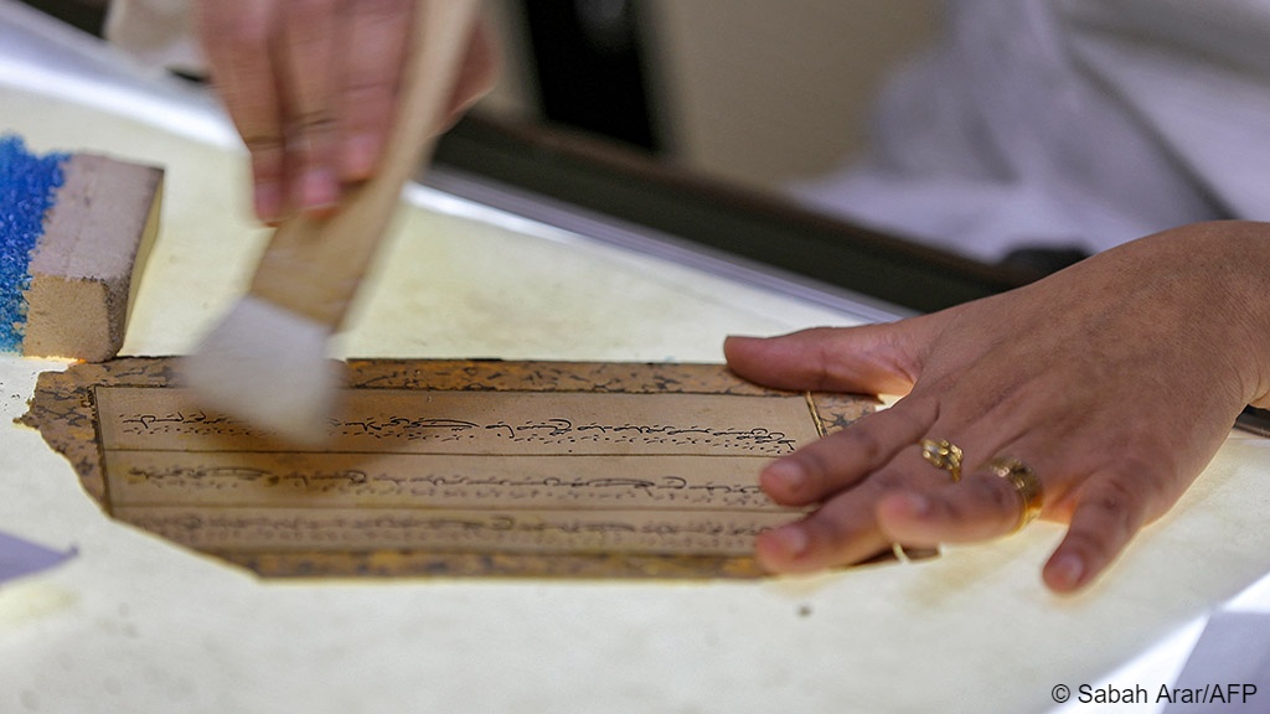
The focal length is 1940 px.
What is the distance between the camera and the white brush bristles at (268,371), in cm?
52.3 centimetres

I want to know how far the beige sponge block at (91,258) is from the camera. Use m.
0.583 metres

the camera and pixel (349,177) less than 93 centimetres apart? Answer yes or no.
yes

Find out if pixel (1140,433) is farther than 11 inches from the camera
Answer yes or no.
yes

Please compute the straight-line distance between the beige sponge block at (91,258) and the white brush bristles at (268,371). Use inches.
3.7 inches

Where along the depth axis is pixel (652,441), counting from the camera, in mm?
557 millimetres

